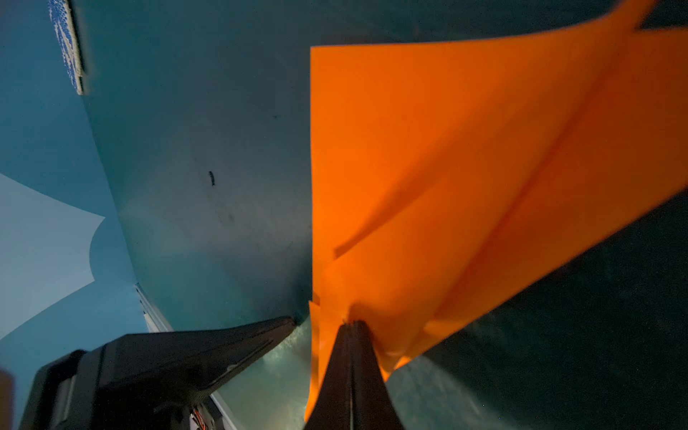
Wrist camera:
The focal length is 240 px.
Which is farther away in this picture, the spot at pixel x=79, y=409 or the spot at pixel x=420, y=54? The spot at pixel x=79, y=409
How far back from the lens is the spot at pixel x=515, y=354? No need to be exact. 7 centimetres
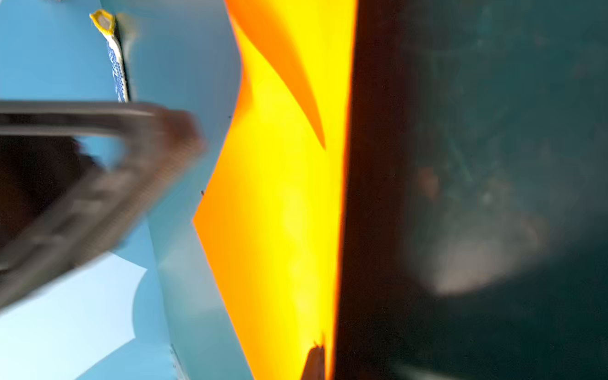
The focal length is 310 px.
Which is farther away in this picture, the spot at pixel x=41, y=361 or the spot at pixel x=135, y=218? The spot at pixel x=41, y=361
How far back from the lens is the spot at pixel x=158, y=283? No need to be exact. 67 centimetres
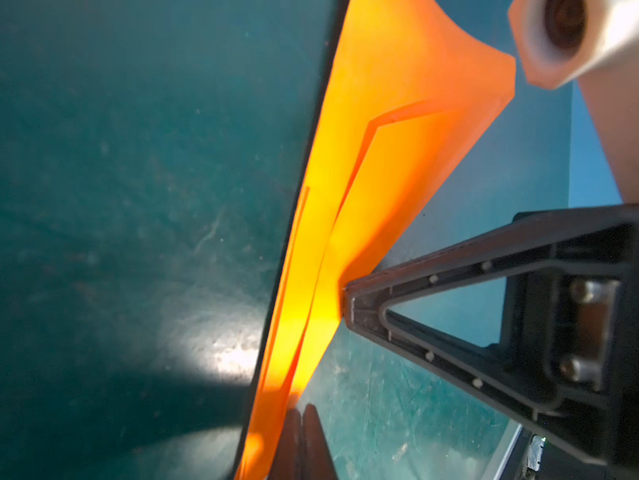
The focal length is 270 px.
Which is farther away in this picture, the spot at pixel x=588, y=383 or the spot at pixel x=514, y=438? The spot at pixel x=514, y=438
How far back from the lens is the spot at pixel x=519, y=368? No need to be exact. 9 centimetres
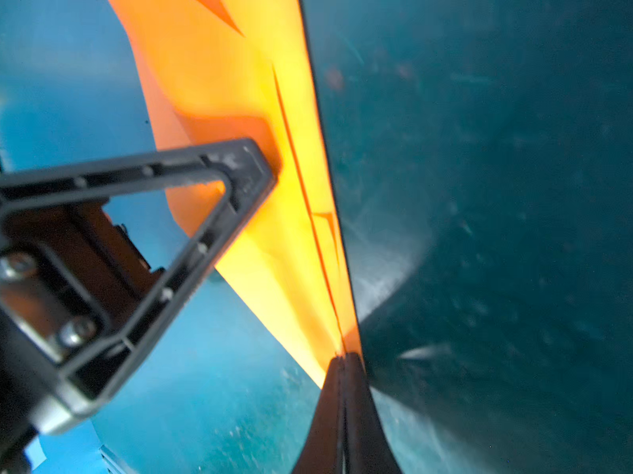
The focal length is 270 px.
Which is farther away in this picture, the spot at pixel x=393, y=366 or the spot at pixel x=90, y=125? The spot at pixel x=90, y=125
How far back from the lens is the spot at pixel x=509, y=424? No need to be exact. 7 centimetres
